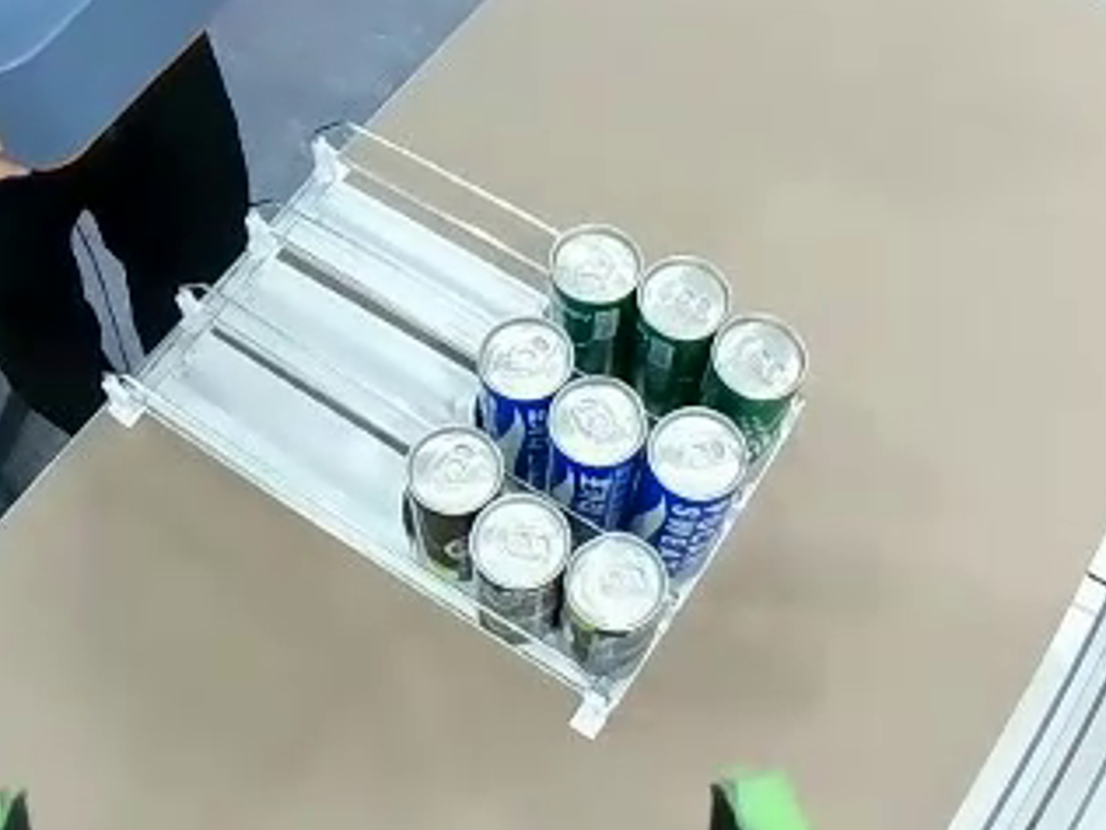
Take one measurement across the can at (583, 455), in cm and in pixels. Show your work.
True size: about 4.7 cm
Opposite edges: (551, 455), (642, 455)
Size in pixels = 642 - 551 = 91 px
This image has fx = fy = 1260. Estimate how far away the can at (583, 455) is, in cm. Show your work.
Depth = focal length * true size / size in pixels = 1260 * 4.7 / 91 = 65.1 cm
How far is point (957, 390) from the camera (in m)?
0.781
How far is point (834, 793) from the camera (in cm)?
68.3
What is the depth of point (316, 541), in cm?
78.1
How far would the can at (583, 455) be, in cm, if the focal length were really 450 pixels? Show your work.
Depth = focal length * true size / size in pixels = 450 * 4.7 / 91 = 23.2 cm
